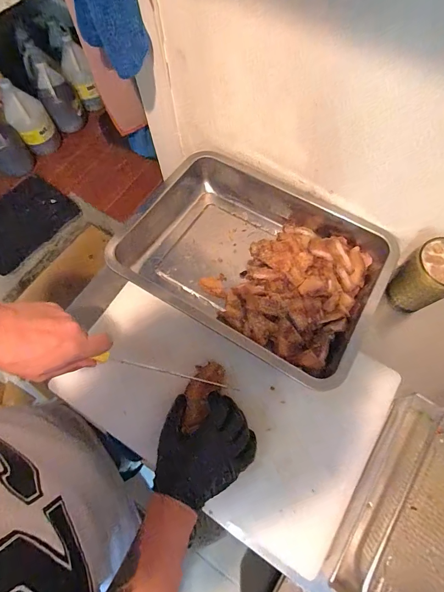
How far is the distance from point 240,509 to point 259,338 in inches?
9.11

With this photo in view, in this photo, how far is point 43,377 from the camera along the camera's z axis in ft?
1.24

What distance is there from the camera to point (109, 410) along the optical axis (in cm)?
47.9

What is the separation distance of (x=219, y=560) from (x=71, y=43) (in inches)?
71.56

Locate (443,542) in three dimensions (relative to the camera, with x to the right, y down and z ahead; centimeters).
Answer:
(28.5, 31.8, 42.5)

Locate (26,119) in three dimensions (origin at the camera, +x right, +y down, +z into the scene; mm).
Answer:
(-726, -654, 1222)

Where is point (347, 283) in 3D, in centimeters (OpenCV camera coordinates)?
(19.2, -2.0, 50.4)

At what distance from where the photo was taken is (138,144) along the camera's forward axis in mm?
1324

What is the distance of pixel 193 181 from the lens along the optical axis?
0.61 meters

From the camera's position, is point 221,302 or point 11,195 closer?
point 221,302

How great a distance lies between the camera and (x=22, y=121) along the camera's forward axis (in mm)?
1213

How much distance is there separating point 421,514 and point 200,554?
844 millimetres

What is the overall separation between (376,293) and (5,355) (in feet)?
1.59

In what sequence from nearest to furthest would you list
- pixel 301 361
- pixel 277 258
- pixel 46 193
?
pixel 301 361 → pixel 277 258 → pixel 46 193

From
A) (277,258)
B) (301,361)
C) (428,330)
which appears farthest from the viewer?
(428,330)

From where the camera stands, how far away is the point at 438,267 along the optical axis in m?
0.45

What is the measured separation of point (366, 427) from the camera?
47.0 centimetres

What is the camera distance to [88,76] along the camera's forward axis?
50.34 inches

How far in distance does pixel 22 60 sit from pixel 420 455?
159.8cm

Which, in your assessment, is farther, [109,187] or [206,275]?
[109,187]

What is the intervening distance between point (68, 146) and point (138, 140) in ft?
0.91

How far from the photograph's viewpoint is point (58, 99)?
127.2 centimetres

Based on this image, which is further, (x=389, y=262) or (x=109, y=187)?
(x=109, y=187)
